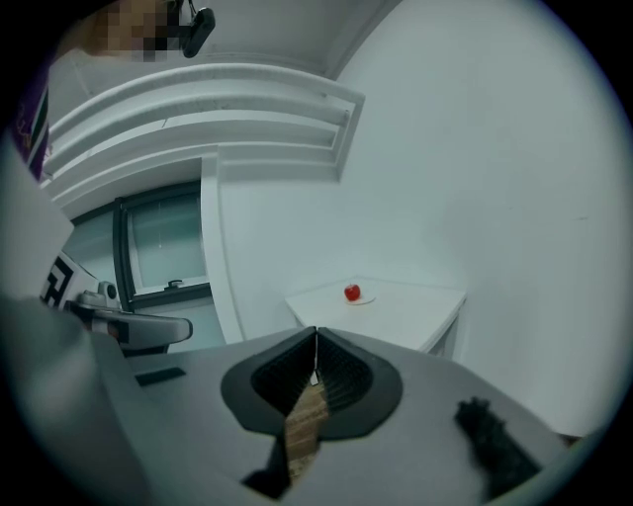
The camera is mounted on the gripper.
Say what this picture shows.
It shows a wide-angle view from a gripper facing a white table in the corner of a pale room, with a small red object on the table.
Estimate, in the real 3D scene, the distance from the spot at (385, 320) to the apple at pixel (352, 293).
9.2 inches.
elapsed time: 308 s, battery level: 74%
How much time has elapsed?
The elapsed time is 308 seconds.
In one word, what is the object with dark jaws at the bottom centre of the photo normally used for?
Gripping
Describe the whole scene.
A fisheye camera looks past a pair of dark gripper jaws towards a white table with a red, apple-like item on it. The walls are plain and white, and there is a dark-framed window on the left. Part of a person, blurred by pixelation, appears at the top left.
Is the apple at pixel (352, 293) nearer than 49 inches to the camera or not? Return a boolean.
True
